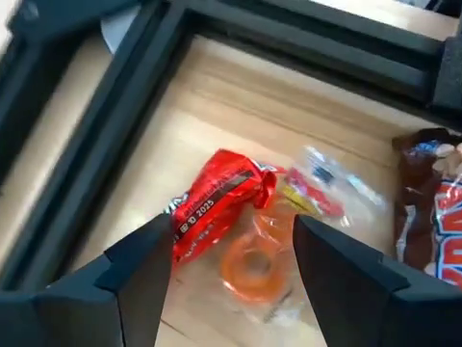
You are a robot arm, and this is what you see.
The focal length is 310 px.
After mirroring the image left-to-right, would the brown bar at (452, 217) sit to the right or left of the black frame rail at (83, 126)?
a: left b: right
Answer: a
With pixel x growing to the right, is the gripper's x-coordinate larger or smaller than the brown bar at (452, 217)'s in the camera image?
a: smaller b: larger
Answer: a
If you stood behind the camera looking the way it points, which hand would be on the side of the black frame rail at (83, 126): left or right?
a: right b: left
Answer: b
